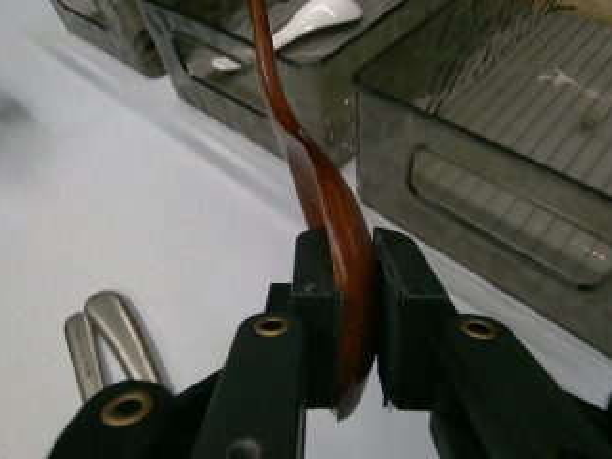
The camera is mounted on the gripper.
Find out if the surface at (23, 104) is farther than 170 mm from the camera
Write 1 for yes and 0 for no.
1
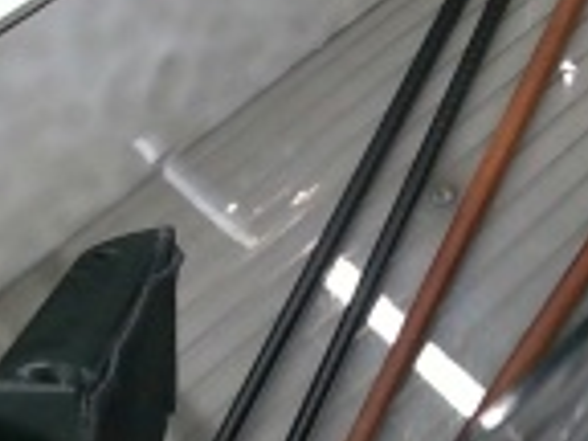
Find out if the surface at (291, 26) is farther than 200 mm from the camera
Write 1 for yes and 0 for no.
1
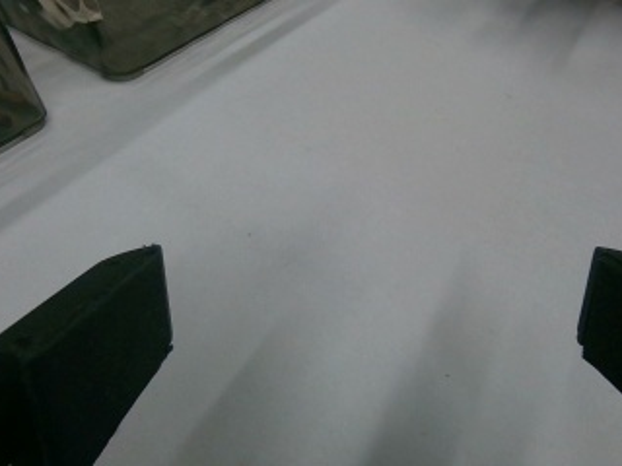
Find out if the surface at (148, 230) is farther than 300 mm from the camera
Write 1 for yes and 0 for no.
0
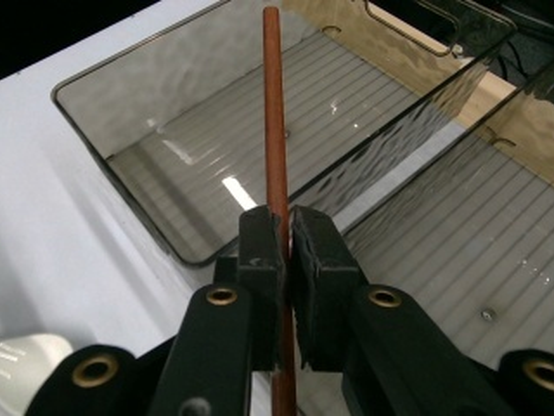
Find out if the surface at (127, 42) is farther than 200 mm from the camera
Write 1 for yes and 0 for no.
1
